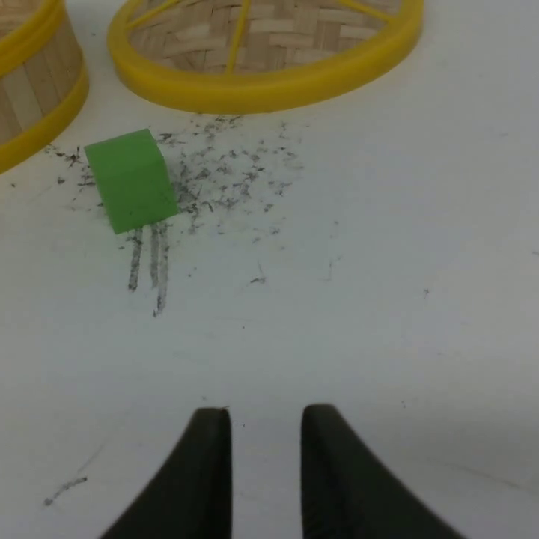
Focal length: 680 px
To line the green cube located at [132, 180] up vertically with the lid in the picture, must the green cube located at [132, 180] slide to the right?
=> yes
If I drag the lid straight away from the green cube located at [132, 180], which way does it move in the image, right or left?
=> right
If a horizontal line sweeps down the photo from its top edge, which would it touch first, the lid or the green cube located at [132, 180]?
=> the lid
